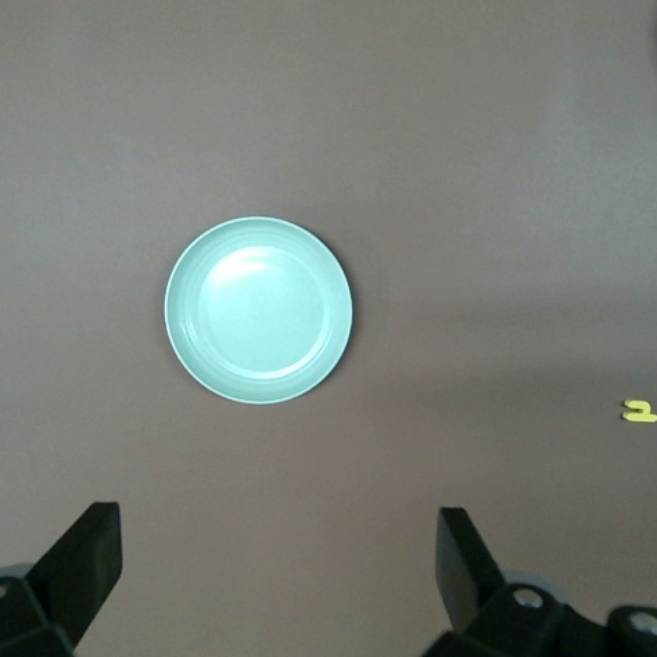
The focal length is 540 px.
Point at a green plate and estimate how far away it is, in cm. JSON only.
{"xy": [259, 311], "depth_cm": 59.0}
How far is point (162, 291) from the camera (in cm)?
59.5
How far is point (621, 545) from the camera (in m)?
0.620
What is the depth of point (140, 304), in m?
0.597
